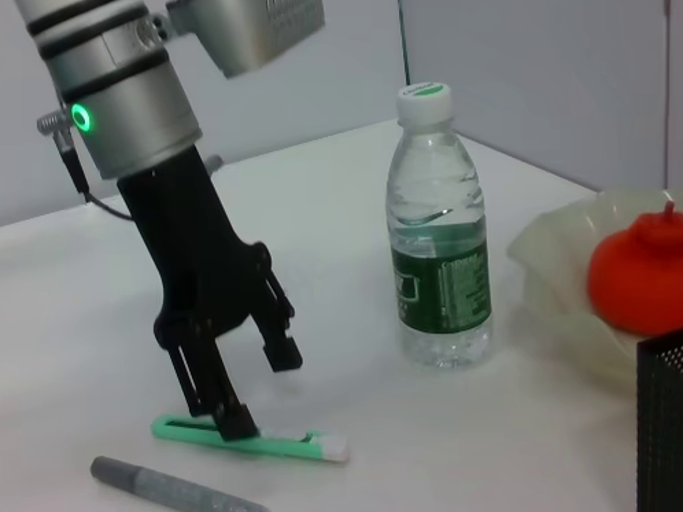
I need the length of the bottle at 439,251. Use metres.
=> It's about 0.178 meters long.
For a 0.1 meters opening, is the bottle at 439,251 narrow enough? Reply YES or NO.
=> YES
From where this photo was taken, how far away is the bottle at 439,251 (metres)?
=> Roughly 0.491 meters.
